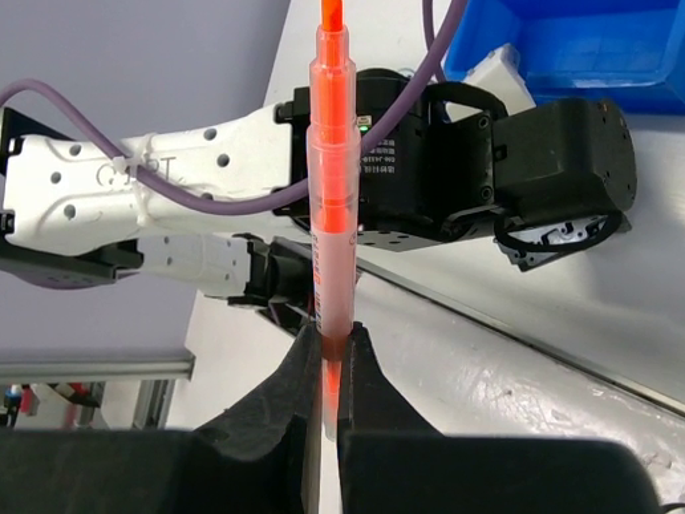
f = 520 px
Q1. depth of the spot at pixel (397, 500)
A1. Roughly 31 mm.

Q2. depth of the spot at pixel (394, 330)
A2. Roughly 594 mm.

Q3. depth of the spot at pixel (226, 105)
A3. Roughly 892 mm.

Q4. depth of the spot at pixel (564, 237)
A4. Roughly 357 mm.

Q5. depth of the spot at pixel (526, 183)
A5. Roughly 244 mm.

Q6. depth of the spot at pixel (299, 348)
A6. Roughly 122 mm.

